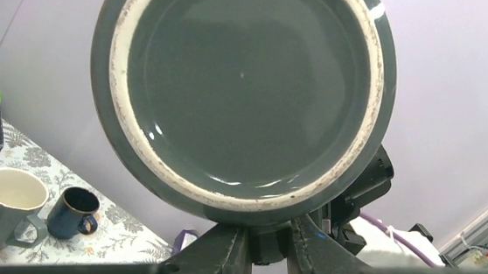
To line the gripper up with the glossy grey-blue faceted ceramic mug at (243, 68), it needs to move 0.006 meters to the left.
